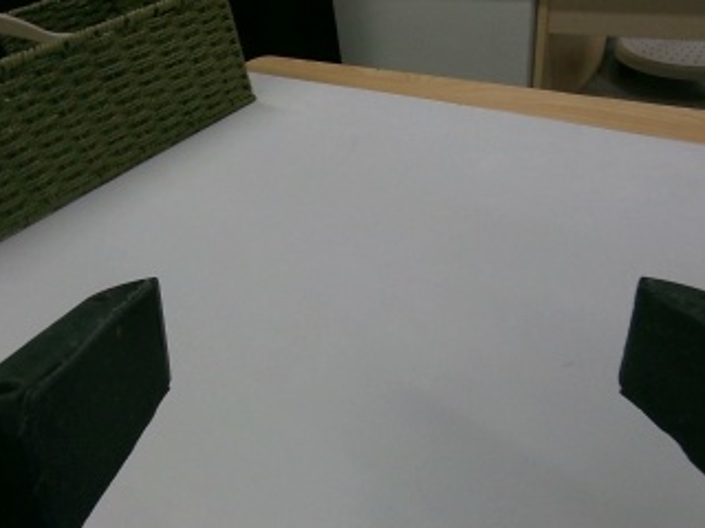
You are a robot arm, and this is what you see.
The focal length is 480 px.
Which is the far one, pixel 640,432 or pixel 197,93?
pixel 197,93
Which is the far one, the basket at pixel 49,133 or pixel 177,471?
basket at pixel 49,133
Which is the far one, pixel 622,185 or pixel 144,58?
pixel 144,58
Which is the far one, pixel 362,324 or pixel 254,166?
pixel 254,166
